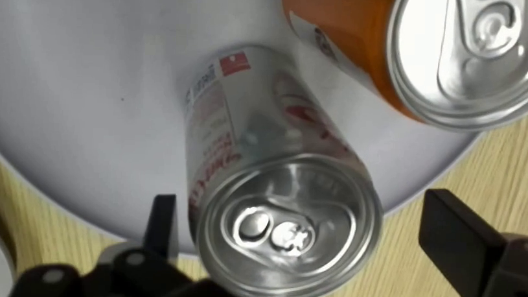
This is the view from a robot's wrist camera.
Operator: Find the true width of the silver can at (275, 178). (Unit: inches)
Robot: 2.1 inches.
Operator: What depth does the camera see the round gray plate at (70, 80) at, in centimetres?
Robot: 21.8 centimetres.
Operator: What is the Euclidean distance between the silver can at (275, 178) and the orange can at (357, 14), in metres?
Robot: 0.049 metres.
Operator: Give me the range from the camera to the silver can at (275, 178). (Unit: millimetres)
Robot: 128 millimetres.
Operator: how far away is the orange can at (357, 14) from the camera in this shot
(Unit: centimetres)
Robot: 12.7 centimetres.
